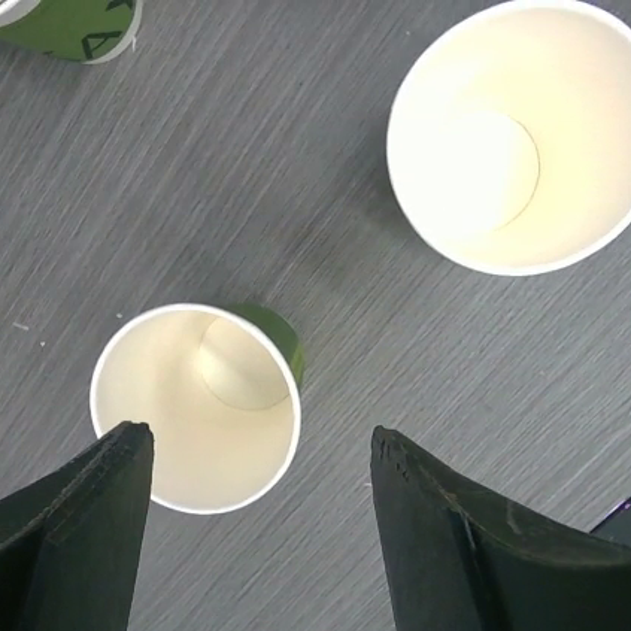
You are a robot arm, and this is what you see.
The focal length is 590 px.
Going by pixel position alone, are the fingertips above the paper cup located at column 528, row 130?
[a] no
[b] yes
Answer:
a
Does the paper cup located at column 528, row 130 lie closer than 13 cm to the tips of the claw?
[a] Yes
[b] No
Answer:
b
